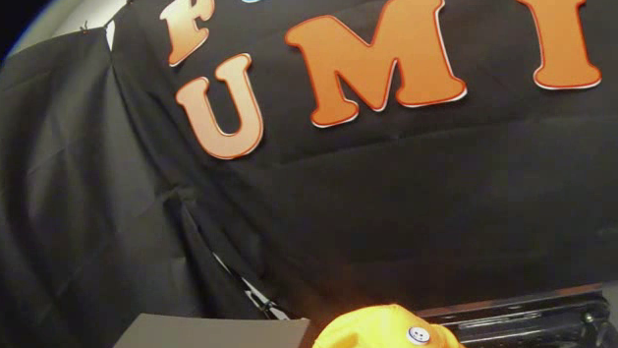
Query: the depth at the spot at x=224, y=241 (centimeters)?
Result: About 112.4 centimeters.
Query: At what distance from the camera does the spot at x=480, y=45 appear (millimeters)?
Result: About 609 millimeters.
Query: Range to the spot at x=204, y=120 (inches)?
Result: About 37.3 inches.
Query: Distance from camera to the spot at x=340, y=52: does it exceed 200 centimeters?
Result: No.
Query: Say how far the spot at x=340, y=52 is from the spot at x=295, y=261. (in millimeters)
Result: About 766 millimeters.
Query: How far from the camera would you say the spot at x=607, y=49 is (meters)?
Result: About 0.464 meters.
